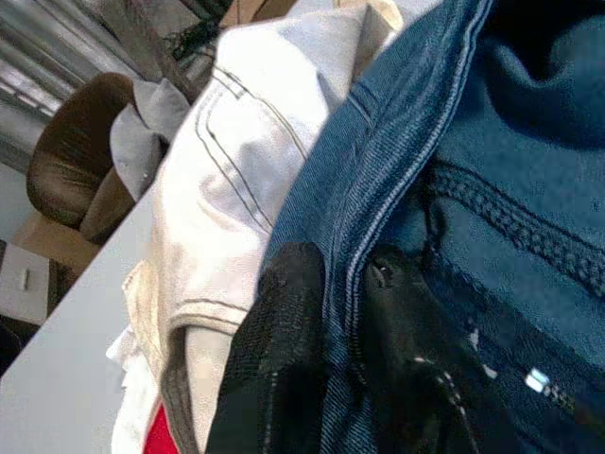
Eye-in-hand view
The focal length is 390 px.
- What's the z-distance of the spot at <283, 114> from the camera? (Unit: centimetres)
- about 17.4 cm
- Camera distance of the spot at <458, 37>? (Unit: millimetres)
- about 99 mm
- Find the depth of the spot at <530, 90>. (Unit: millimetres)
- about 107 mm
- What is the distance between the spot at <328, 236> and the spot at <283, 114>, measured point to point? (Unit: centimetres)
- about 9.5 cm
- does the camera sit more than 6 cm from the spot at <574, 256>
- yes
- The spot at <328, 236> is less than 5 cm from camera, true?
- no
